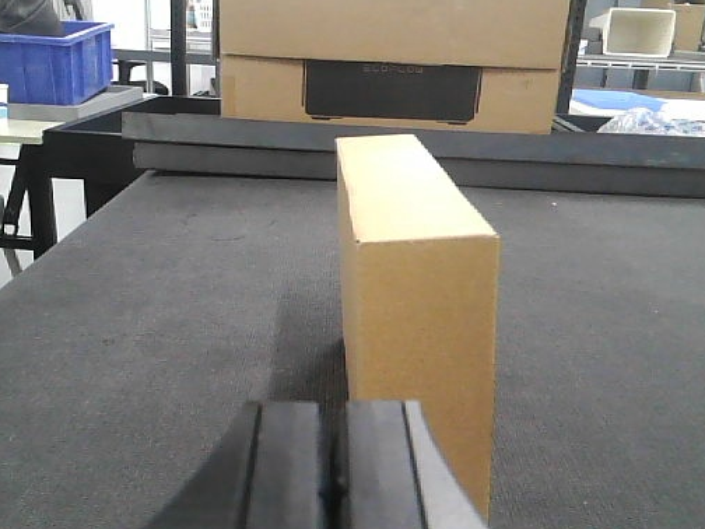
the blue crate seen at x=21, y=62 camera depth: 1513 mm
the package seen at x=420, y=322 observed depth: 259 mm
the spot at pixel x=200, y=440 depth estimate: 392 mm
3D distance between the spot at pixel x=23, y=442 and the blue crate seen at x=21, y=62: 1375 mm
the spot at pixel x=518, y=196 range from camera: 956 mm
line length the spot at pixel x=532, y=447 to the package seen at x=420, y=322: 188 mm
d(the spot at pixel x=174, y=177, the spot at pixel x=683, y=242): 655 mm
